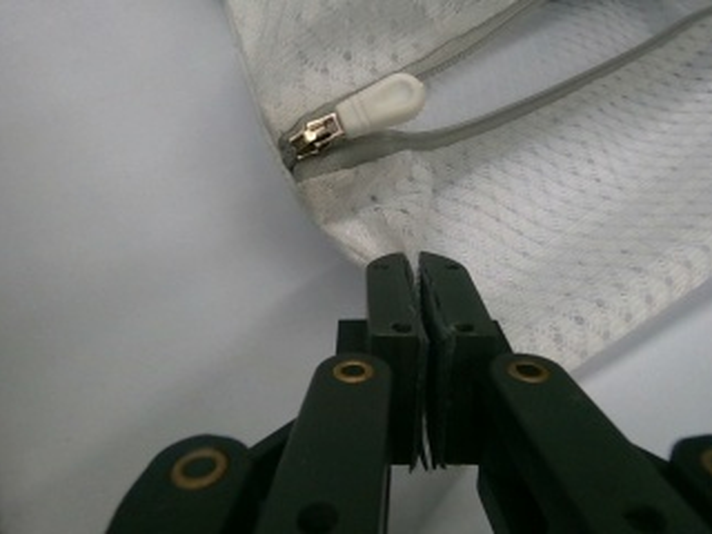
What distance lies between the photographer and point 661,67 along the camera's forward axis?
0.171m

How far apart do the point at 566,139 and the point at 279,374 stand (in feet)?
0.381

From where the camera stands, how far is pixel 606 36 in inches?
6.99

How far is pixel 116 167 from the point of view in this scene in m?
0.150

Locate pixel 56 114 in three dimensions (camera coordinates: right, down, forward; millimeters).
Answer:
(-100, -51, 161)

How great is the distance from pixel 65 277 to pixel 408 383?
0.340ft

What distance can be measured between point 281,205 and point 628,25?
15.0 cm

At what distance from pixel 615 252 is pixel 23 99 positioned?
7.57 inches

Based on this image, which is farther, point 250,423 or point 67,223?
point 67,223

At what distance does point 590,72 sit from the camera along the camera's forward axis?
6.67 inches

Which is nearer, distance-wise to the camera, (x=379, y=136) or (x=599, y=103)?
(x=379, y=136)

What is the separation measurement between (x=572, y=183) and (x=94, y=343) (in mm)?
140

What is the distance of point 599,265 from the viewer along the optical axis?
0.394ft

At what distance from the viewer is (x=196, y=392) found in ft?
0.380

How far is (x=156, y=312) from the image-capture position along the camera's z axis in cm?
12.6

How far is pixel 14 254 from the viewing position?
13.4cm

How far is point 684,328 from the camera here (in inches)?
4.90

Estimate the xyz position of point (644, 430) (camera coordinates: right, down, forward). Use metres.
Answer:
(0.069, 0.039, 0.113)

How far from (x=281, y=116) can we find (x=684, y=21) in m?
0.158

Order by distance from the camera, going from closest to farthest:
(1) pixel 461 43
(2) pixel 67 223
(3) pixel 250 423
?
(3) pixel 250 423, (2) pixel 67 223, (1) pixel 461 43

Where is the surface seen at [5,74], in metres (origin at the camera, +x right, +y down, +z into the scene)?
(-0.123, -0.068, 0.170)

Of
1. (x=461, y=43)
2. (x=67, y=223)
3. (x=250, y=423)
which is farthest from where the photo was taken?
(x=461, y=43)

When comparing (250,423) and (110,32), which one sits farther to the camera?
(110,32)
